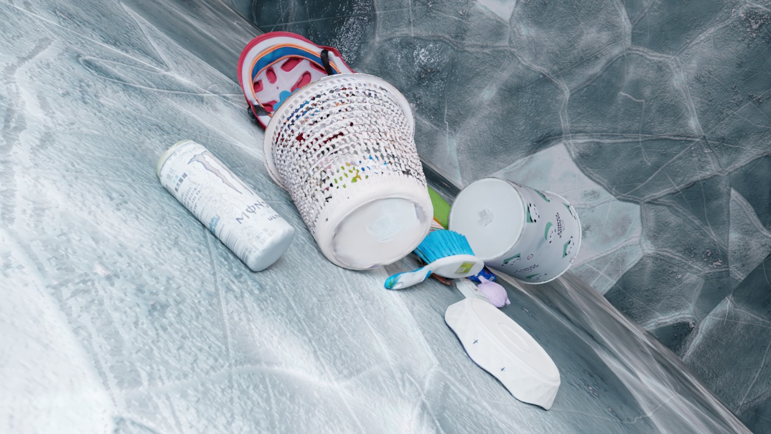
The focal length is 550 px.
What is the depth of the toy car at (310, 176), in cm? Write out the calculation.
Edges: (294, 184), (332, 184)
Real size ≈ 6.6 cm
Apparent size = 332 - 294 = 38 px
Depth = focal length · real size / apparent size = 550 · 6.6 / 38 = 95.5 cm
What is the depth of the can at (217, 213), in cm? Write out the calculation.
Edges: (166, 150), (280, 257)
Real size ≈ 15.7 cm
Apparent size = √((280 - 166)² + (257 - 150)²) = 156 px
Depth = focal length · real size / apparent size = 550 · 15.7 / 156 = 55.4 cm
